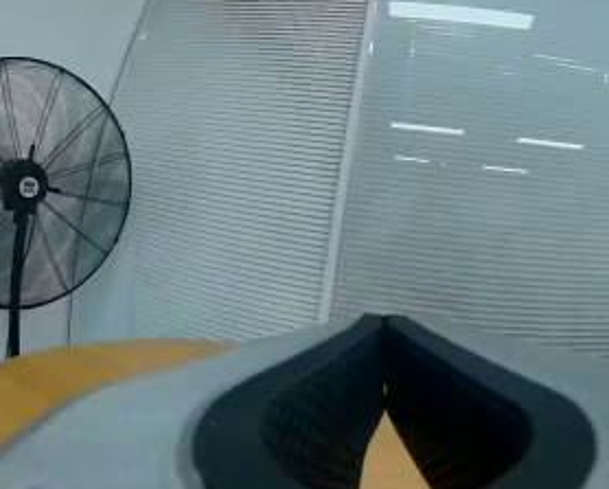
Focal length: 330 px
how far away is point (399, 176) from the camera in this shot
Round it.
99 centimeters.
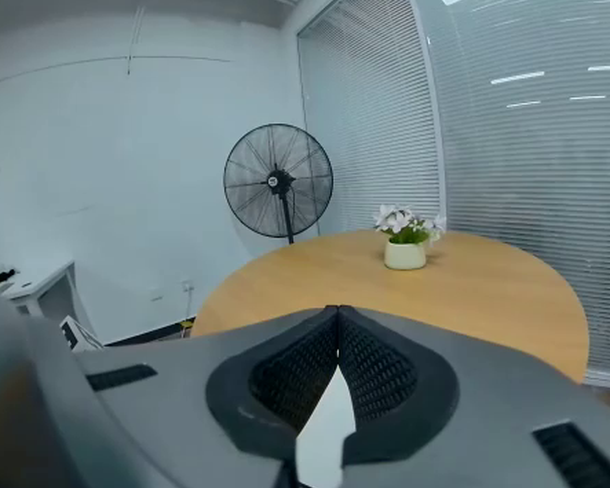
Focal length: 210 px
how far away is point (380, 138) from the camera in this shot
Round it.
102 centimeters.
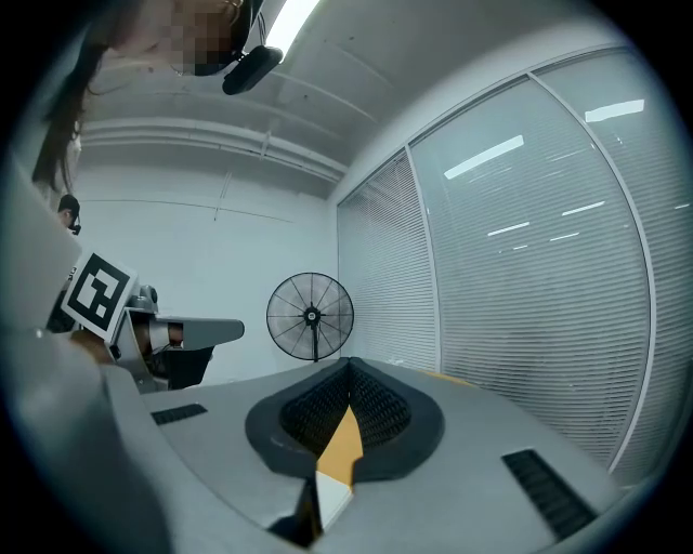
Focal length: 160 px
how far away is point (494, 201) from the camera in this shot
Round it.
63 centimeters.
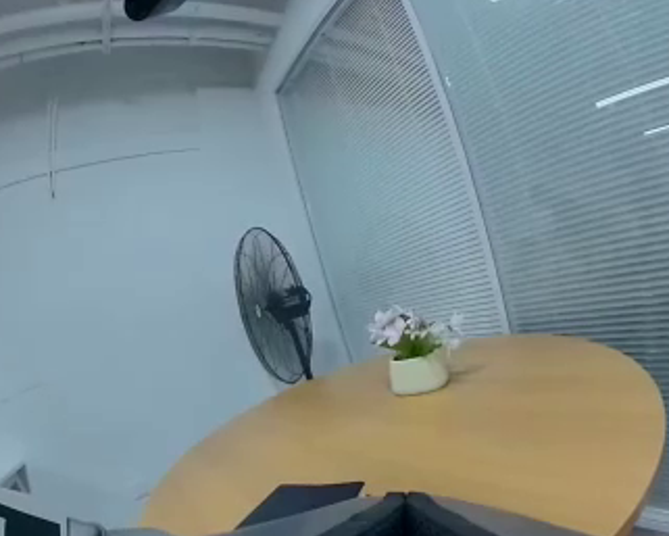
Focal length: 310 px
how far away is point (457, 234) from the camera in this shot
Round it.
106 centimeters.
